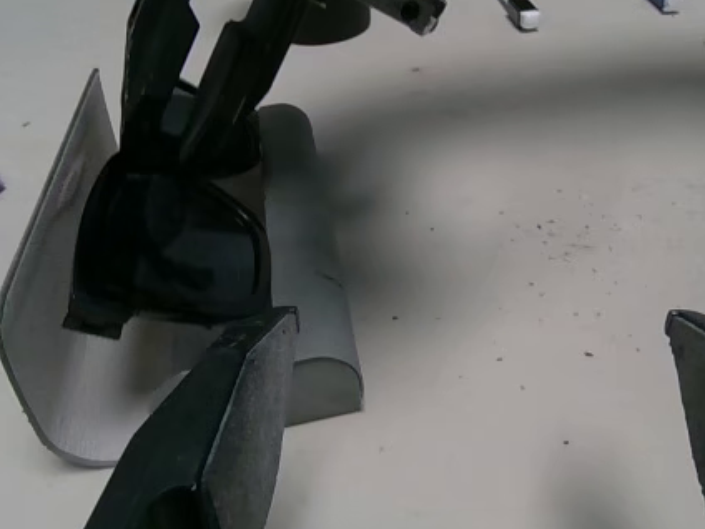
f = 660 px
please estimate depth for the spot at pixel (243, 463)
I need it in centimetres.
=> 9.3 centimetres
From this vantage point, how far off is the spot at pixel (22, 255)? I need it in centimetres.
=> 17.8 centimetres
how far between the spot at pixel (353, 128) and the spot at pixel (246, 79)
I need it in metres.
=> 0.128 metres
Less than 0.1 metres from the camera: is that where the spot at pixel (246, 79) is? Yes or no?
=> no
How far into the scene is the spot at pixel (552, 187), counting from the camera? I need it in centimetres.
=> 25.7 centimetres
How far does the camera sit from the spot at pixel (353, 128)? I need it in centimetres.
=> 31.6 centimetres
